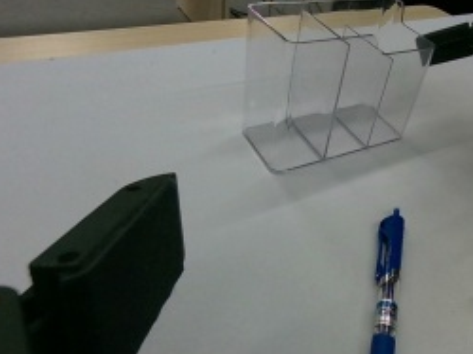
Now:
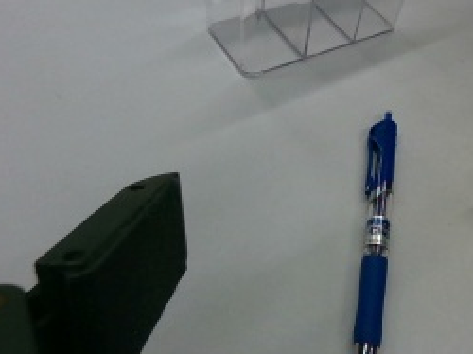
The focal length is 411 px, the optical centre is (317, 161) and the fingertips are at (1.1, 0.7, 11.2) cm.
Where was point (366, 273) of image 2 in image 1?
[375, 350]
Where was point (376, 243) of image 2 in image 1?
[385, 323]
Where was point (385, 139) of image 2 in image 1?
[393, 231]
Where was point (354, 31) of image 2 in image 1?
[368, 138]
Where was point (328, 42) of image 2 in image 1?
[345, 147]
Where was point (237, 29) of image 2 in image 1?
[268, 133]
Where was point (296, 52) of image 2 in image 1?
[317, 154]
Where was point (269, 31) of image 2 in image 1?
[295, 135]
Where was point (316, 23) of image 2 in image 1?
[336, 130]
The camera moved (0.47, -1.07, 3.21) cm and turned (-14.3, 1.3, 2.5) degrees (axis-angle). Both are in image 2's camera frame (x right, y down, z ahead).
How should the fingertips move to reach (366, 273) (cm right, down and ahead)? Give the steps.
Match in image 1: (375, 350)
Lens distortion: small
Corrected for the turn = (375, 350) rotated by (14.3, -1.3, -2.5) degrees = (367, 234)
Disparity in y = 234 - 273 = -39 px
Pixels from centre = 234 - 161 = 73 px
Depth = (focal length · move down - pixels from centre · move ahead) / disparity = (411 · (-1.07) - 73 · 3.21) / (-39) = (-439.77 - 234.33) / (-39) = -674.1 / (-39) = 17.3 cm
Right of the camera = (x - centre x) · depth / focal length = (366 - 317) · 17.3 / 411 = 2.1 cm
Down from the camera = (y - centre y) · depth / focal length = (273 - 161) · 17.3 / 411 = 4.7 cm
From the fingertips = (right, down, depth) - fingertips = (2.1, 4.7, 17.3) - (1.1, 0.7, 11.2) = (1.0, 4.0, 6.1) cm
Between the fingers? no
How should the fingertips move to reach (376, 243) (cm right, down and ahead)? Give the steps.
Match in image 1: (385, 323)
Lens distortion: small
Corrected for the turn = (385, 323) rotated by (14.3, -1.3, -2.5) degrees = (376, 210)
Disparity in y = 210 - 243 = -33 px
Pixels from centre = 210 - 161 = 49 px
Depth = (focal length · move down - pixels from centre · move ahead) / disparity = (411 · (-1.07) - 49 · 3.21) / (-33) = (-439.77 - 157.29) / (-33) = -597.06 / (-33) = 18.1 cm
Right of the camera = (x - centre x) · depth / focal length = (376 - 317) · 18.1 / 411 = 2.6 cm
Down from the camera = (y - centre y) · depth / focal length = (243 - 161) · 18.1 / 411 = 3.6 cm
From the fingertips = (right, down, depth) - fingertips = (2.6, 3.6, 18.1) - (1.1, 0.7, 11.2) = (1.5, 2.9, 6.9) cm
Between the fingers? no
